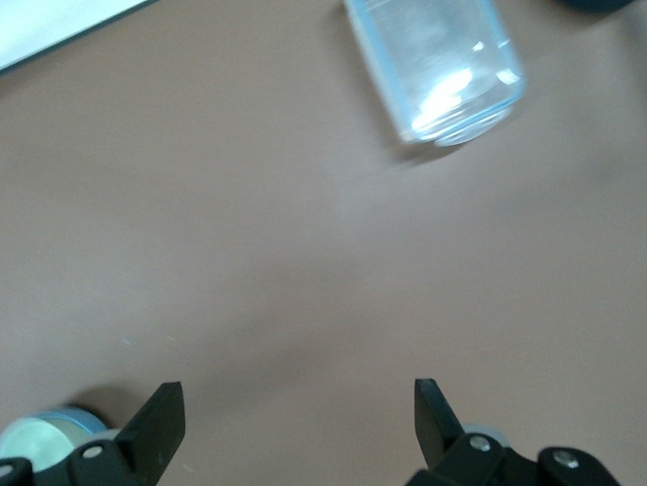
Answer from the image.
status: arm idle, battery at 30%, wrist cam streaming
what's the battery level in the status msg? 30%
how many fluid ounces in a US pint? 16 fl oz
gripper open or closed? Open, fingers apart
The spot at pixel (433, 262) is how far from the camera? 50.6 cm
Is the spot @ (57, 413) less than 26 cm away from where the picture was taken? no
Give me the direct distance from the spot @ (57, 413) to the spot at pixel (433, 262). 50.3 cm
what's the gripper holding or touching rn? It doesn't appear to be holding anything.
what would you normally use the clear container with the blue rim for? It's normally used for storing things such as food.
